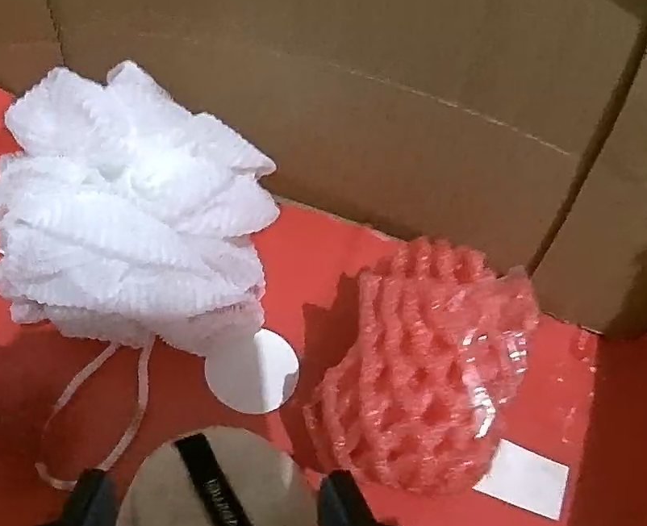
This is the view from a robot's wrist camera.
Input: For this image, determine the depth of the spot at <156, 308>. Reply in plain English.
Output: Approximately 0.137 m.
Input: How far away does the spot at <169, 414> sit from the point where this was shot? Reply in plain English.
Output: Looks like 0.146 m.
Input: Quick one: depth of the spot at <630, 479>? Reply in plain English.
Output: Looks like 0.141 m.
